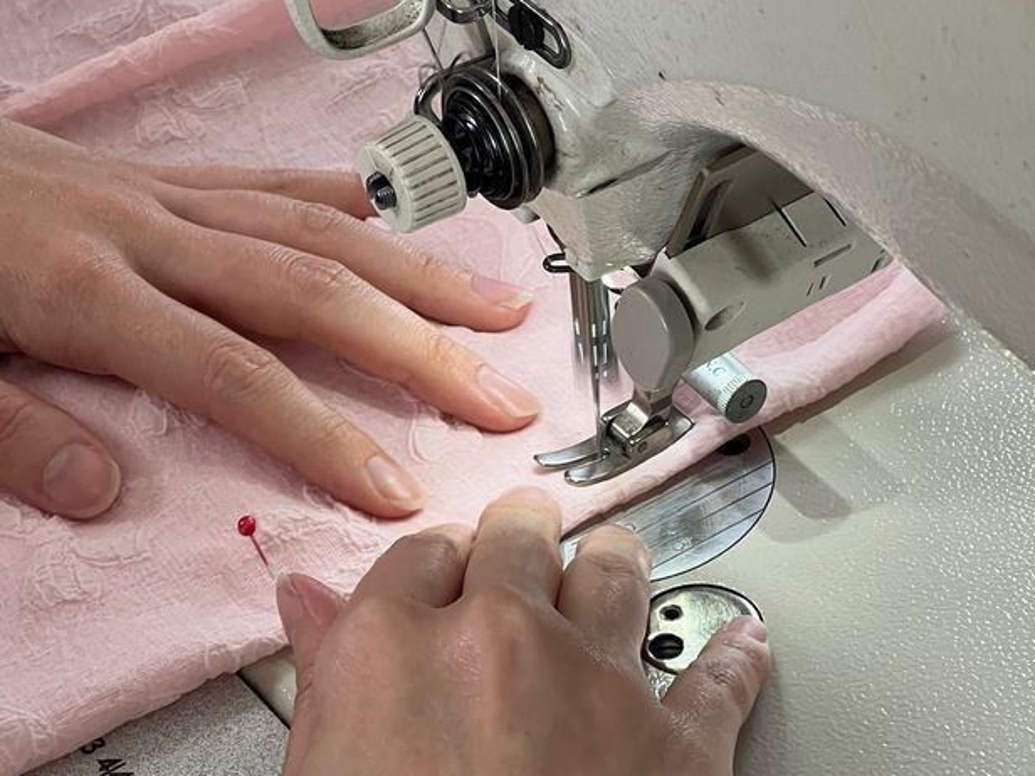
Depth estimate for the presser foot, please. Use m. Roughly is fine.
0.64
